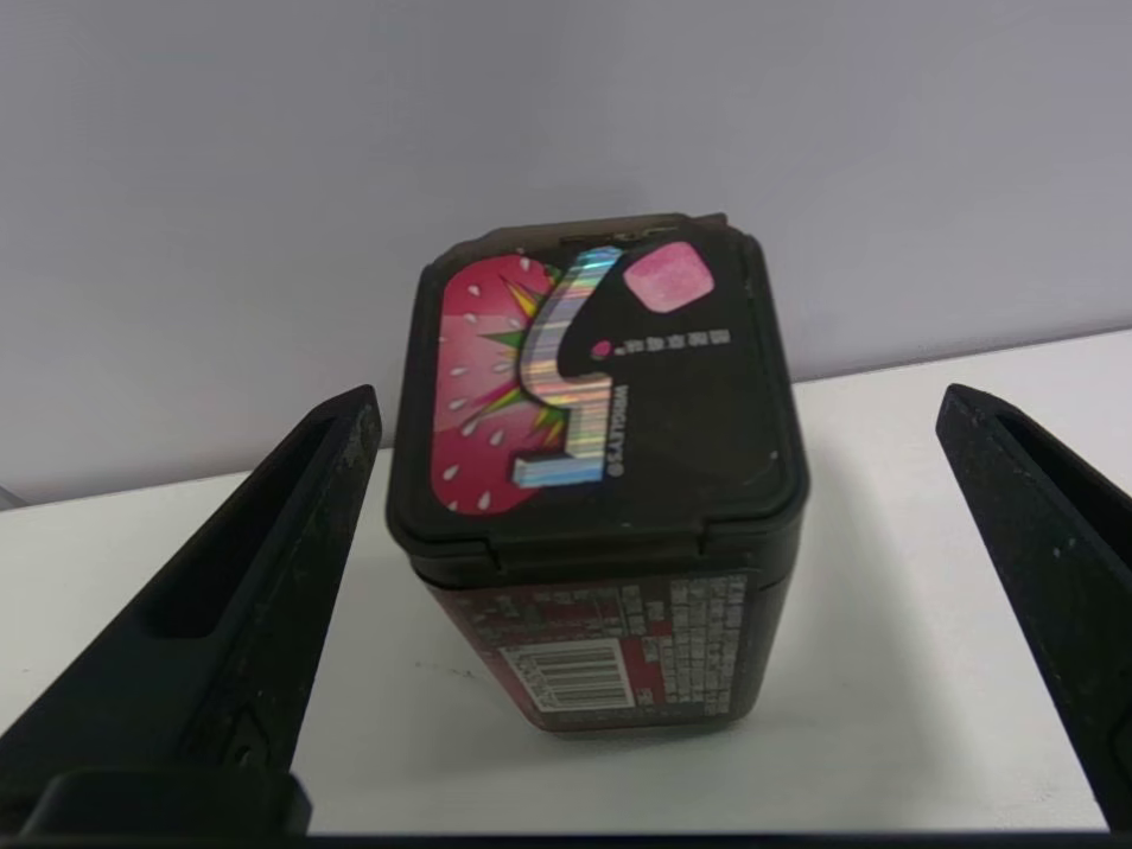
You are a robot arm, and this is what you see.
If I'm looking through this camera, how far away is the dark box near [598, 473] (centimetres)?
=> approx. 7.5 centimetres
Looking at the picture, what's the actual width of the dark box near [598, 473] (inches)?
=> approx. 1.6 inches
